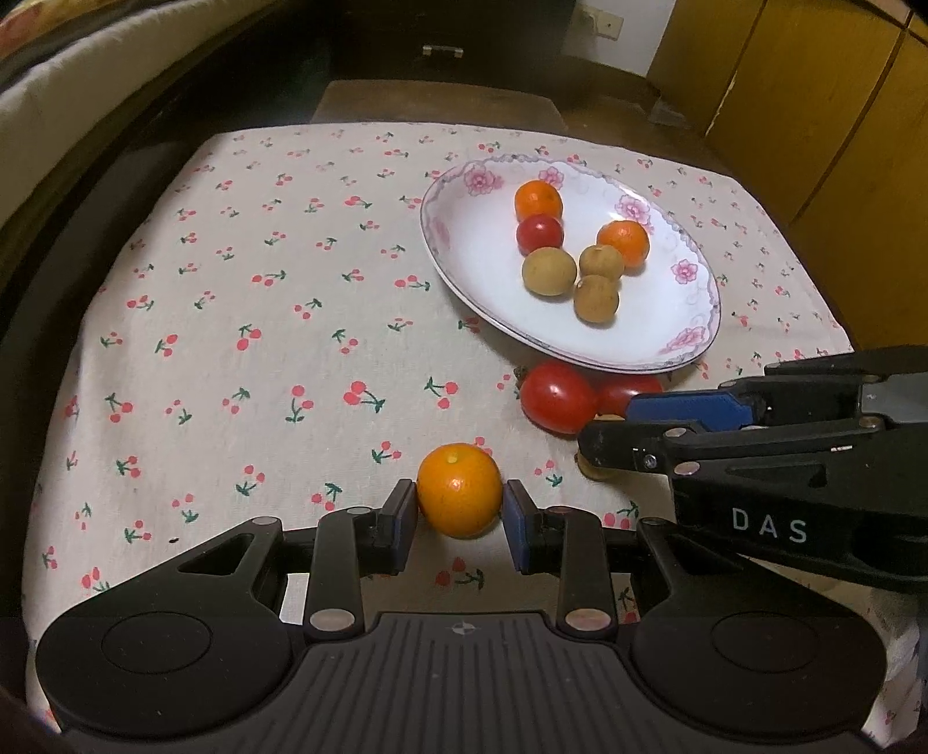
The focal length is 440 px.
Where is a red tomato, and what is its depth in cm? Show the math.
Location: (558, 399)
Endpoints: (534, 422), (582, 374)
Size in pixels = sqrt((582 - 534)^2 + (422 - 374)^2) = 68 px
Real size: about 3.0 cm
Depth = focal length * real size / size in pixels = 440 * 3.0 / 68 = 19.4 cm
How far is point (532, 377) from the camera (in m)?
0.193
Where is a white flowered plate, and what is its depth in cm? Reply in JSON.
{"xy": [665, 323], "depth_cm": 24.0}
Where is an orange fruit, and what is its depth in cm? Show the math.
Location: (459, 485)
Endpoints: (459, 443), (459, 537)
Size in pixels = 537 - 443 = 94 px
Real size: about 3.5 cm
Depth = focal length * real size / size in pixels = 440 * 3.5 / 94 = 16.4 cm
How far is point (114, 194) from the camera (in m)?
0.197
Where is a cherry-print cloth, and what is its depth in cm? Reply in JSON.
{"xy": [275, 352], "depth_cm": 19.7}
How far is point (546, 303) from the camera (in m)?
0.235
